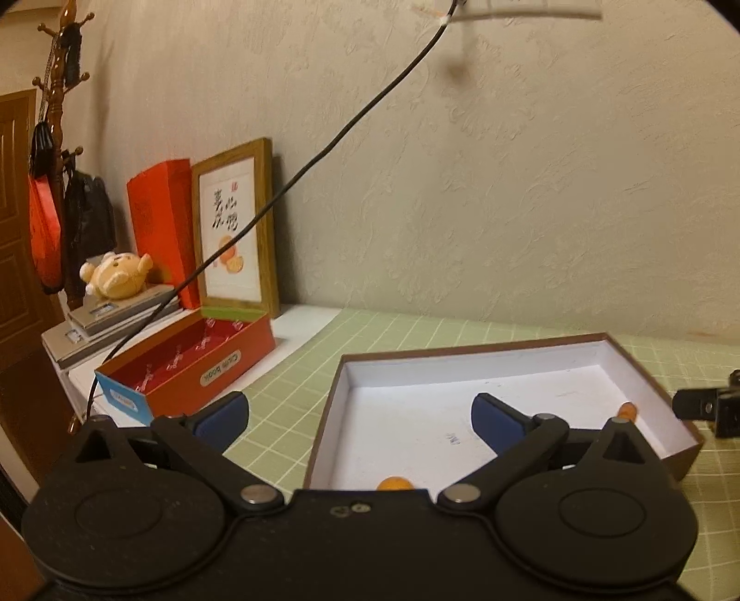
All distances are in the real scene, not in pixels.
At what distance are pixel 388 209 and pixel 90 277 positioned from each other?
0.792 m

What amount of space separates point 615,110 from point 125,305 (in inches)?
39.32

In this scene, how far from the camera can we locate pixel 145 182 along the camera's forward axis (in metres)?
0.691

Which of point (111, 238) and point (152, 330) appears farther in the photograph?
point (111, 238)

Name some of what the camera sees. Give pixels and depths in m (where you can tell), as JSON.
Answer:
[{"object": "small orange fruit", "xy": [394, 483]}, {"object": "plush toy", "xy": [118, 273], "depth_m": 0.672}, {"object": "red open box", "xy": [194, 365], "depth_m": 0.380}, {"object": "black cable", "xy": [324, 153]}]

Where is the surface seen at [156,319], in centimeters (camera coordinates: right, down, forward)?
(-48.7, 1.2, 70.8)

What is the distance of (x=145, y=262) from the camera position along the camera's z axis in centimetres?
72.8

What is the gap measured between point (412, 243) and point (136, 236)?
761 mm

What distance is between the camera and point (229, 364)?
0.436 metres

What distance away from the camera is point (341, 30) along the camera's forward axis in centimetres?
45.1

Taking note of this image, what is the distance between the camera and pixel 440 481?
0.849ft

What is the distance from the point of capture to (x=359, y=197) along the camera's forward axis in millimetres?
572

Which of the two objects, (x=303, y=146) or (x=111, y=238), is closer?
(x=303, y=146)

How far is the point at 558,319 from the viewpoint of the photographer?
485 mm

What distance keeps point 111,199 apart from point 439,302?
4.172 feet

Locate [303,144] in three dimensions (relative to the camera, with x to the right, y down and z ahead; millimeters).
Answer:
(-111, -314, 579)

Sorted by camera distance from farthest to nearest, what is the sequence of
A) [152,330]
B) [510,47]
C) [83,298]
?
[83,298] → [152,330] → [510,47]

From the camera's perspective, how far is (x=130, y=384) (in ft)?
1.442
